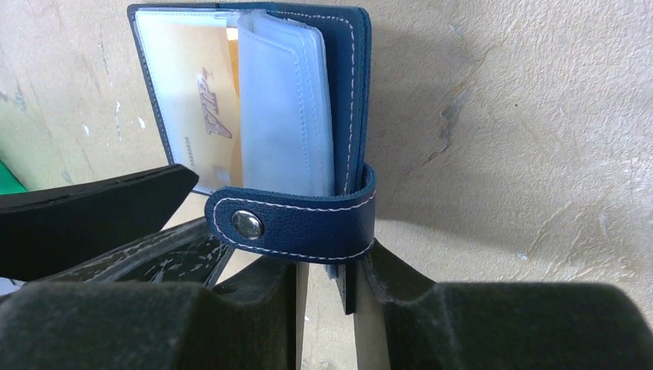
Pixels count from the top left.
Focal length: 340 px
how far is the tan credit card seen at (189, 42) in front of gripper along the direction its pointing Answer: 7.5 centimeters.
Looking at the image, is the tan credit card seen at (189, 42) situated on the gripper's left or right? Answer: Left.
How far is the card holder seen at (298, 217) from my fingertips? Answer: 6.2 centimeters.
